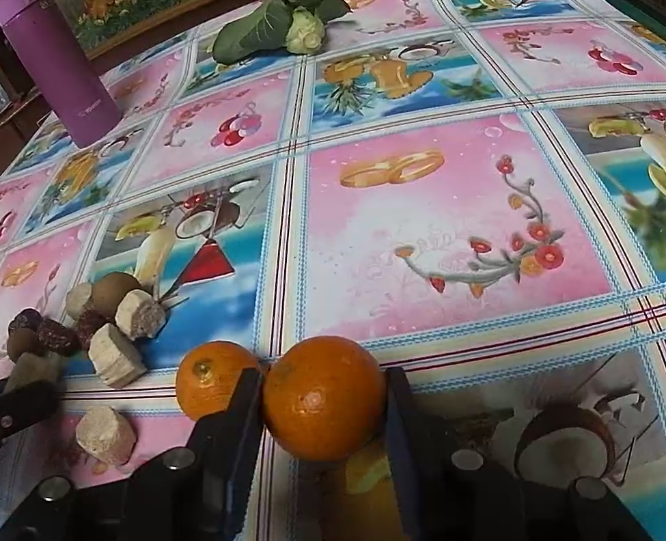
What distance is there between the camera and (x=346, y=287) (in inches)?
6.70

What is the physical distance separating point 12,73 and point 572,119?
5.714ft

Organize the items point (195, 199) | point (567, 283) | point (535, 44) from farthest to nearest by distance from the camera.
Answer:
point (535, 44) > point (195, 199) > point (567, 283)

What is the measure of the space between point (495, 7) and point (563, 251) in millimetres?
318

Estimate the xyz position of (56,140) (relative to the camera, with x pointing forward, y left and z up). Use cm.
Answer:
(45.0, 36.4, 17.4)

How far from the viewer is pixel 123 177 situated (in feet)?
0.986

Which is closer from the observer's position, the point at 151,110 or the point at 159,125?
the point at 159,125

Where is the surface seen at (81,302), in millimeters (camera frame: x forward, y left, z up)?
(196, 134, -17)

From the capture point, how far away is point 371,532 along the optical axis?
10.8 centimetres

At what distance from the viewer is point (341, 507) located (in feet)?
0.380

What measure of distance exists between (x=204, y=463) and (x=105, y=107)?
43.0cm

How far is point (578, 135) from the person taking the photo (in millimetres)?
191

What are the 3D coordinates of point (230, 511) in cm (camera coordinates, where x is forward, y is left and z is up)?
(6.8, 1.9, -4.6)

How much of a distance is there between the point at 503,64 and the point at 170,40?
16.90 inches

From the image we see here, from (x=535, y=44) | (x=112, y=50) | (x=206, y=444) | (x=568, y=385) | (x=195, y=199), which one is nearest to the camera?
(x=206, y=444)

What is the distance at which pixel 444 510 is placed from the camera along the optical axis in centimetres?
6.8

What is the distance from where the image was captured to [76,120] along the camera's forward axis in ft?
1.200

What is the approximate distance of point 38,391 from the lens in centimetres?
15.5

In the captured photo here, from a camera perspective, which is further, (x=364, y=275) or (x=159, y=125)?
(x=159, y=125)

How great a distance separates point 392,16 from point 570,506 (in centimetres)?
42.6

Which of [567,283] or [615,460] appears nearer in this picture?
[615,460]

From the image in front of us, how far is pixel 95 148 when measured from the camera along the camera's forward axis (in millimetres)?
374

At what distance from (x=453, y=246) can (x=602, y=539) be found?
13.0cm
